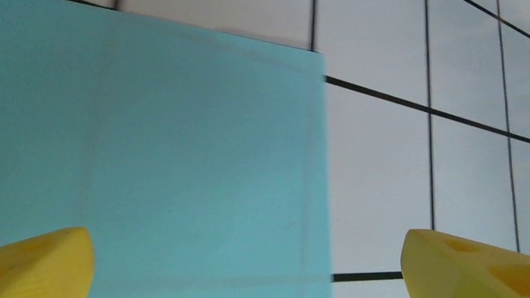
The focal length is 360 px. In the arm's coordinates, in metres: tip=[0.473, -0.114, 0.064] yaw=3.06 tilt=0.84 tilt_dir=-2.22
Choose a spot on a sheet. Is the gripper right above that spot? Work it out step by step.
Sheet: at (181, 170)
Spot straight below the gripper: (176, 229)
Error right in the picture ~ 0.002 m
Error up in the picture ~ 0.023 m
Picture right, in the arm's axes = (cos(yaw), sin(yaw)) = (cos(3.06), sin(3.06)) = (-0.997, 0.082)
Picture up, in the arm's axes = (-sin(yaw), cos(yaw)) = (-0.082, -0.997)
Move = error right * picture right + error up * picture up = 0.002 * (-0.997, 0.082) + 0.023 * (-0.082, -0.997) = (-0.004, -0.023) m
Goal = tip + move = (0.473, -0.114) + (-0.004, -0.023) = (0.469, -0.137) m
Distance to move = sqrt((-0.004)**2 + (-0.023)**2) = 0.023 m
Lined up (within 0.02 m)? 0.023 >= 0.02, so no
